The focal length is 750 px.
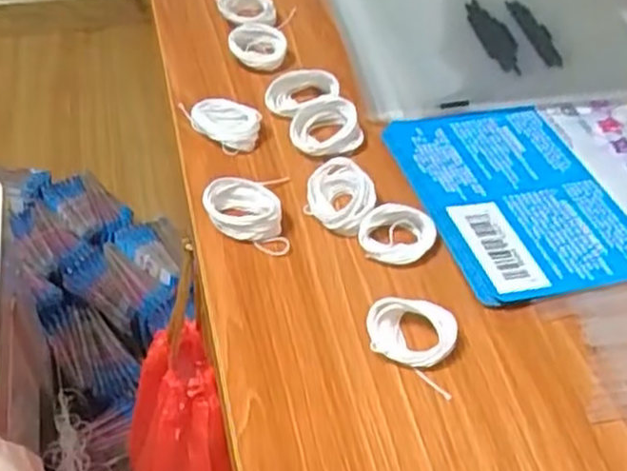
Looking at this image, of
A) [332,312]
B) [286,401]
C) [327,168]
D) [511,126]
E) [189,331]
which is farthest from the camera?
[189,331]

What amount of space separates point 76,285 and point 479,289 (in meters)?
0.937

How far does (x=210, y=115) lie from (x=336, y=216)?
94 millimetres

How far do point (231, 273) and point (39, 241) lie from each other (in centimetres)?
94.0

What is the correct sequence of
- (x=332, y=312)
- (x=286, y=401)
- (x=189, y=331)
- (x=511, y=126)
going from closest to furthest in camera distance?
(x=286, y=401), (x=332, y=312), (x=511, y=126), (x=189, y=331)

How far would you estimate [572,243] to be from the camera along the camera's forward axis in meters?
0.344

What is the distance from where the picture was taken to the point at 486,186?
36.6 centimetres

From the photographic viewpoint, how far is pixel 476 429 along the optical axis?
0.920 feet

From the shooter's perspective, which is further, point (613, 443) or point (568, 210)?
point (568, 210)

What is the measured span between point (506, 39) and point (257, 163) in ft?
0.570

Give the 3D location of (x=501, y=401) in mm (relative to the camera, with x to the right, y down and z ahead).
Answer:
(70, 62, 289)

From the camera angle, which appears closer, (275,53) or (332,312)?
(332,312)

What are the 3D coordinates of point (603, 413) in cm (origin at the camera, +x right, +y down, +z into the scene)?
(10.6, 6.6, 28.9)

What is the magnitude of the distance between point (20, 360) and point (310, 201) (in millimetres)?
823

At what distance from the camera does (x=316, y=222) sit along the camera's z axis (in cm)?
34.4

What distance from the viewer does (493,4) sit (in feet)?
1.574

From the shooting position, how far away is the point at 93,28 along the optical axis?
1.880m

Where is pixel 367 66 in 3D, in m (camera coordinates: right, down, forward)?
(0.031, -0.101, 0.460)

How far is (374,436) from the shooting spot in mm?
273

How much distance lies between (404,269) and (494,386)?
0.063 meters

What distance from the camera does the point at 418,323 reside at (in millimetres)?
309

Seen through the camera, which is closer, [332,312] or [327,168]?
[332,312]

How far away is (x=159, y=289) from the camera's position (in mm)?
1117
